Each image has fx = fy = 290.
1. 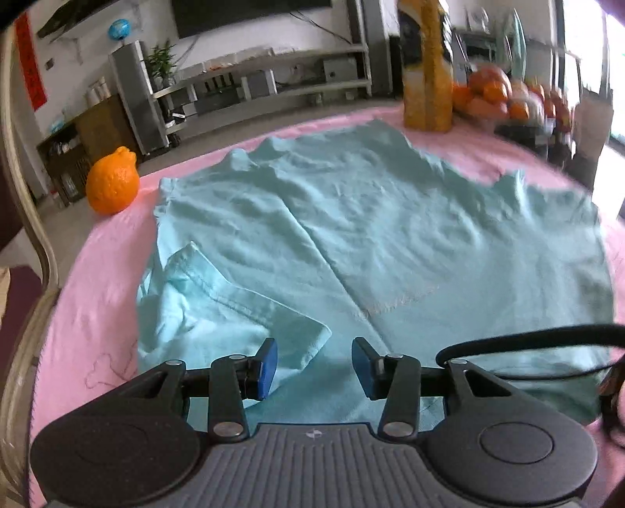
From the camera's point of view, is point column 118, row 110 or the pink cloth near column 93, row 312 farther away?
point column 118, row 110
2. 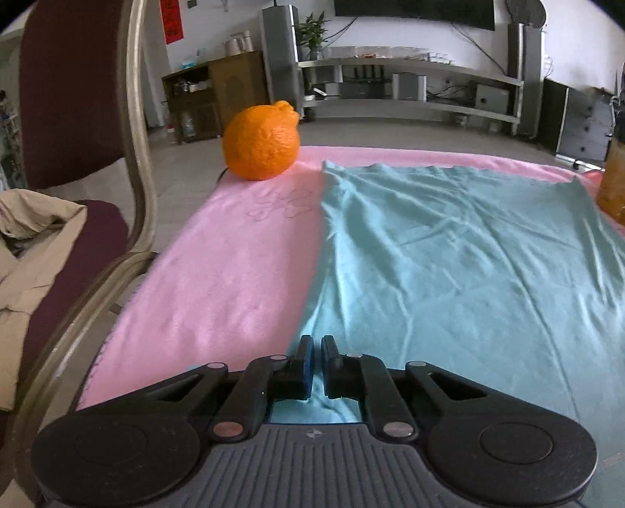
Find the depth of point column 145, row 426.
2.2 in
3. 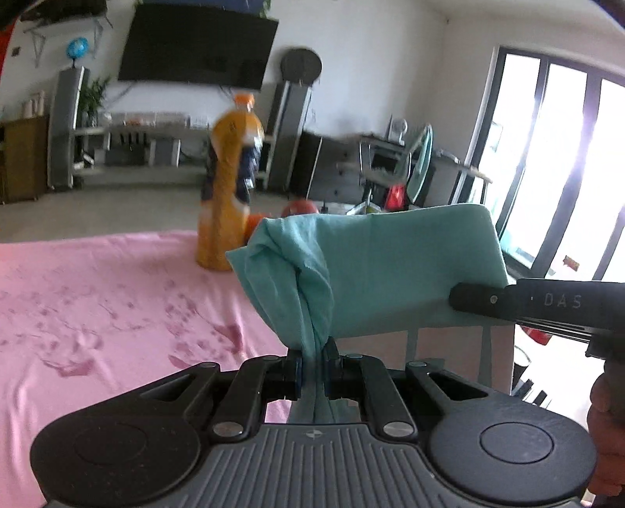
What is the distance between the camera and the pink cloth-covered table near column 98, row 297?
13.1 in
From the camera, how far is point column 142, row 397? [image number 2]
2.6 in
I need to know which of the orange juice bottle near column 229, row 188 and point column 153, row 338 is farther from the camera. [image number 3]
the orange juice bottle near column 229, row 188
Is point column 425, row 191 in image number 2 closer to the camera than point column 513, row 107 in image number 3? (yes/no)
yes
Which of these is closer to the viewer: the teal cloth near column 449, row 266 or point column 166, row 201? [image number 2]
the teal cloth near column 449, row 266
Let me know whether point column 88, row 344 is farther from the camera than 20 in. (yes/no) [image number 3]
no
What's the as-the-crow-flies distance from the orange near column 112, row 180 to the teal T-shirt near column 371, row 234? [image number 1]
14.9 in
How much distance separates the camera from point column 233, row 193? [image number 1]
12.9 in
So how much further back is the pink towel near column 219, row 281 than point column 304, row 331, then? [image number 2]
1.9 in
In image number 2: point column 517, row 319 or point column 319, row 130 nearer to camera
point column 517, row 319
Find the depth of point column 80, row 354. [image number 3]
9.7 in
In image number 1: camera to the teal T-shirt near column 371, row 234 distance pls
9.4 in
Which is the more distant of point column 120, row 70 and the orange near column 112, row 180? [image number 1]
point column 120, row 70
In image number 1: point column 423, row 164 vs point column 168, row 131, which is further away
point column 168, row 131
